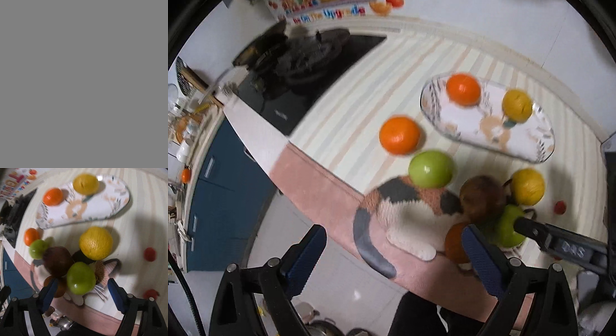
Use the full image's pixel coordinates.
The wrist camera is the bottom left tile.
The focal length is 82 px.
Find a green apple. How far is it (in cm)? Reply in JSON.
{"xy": [81, 278], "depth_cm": 12.8}
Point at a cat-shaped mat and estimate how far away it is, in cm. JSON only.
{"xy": [103, 275], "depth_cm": 16.1}
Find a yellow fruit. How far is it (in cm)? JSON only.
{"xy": [96, 243], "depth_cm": 11.6}
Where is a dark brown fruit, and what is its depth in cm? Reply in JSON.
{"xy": [58, 261], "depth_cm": 14.2}
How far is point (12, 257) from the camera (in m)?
0.372
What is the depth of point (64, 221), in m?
0.182
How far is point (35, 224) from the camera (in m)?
0.265
